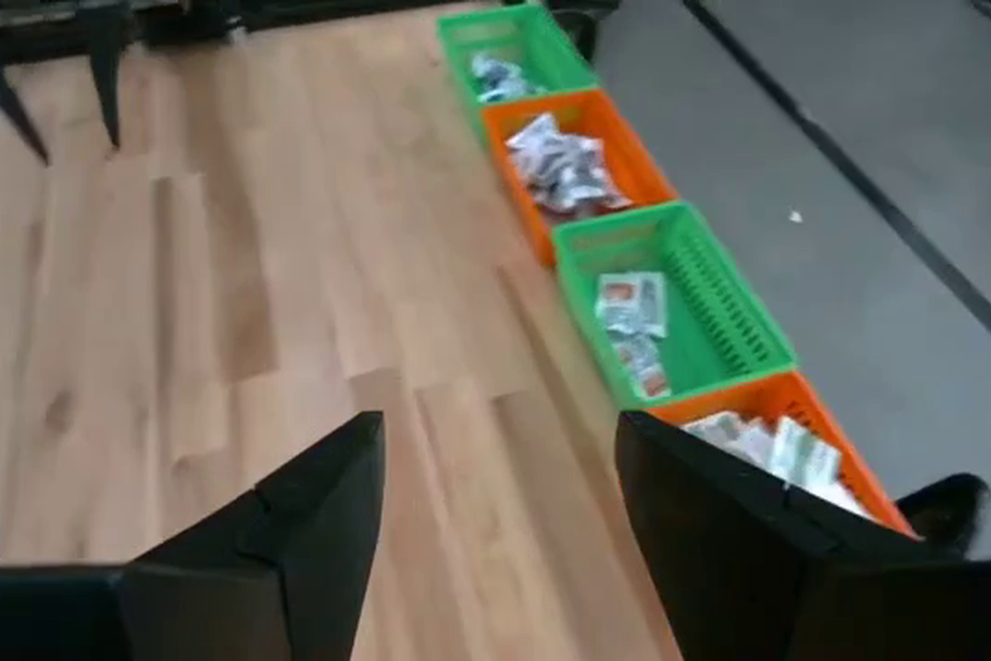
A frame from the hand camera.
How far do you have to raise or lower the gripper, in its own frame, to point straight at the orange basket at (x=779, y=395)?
Down: 11.7 cm.
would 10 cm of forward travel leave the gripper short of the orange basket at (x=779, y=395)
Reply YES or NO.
YES.
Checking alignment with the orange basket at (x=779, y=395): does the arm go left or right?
Right.
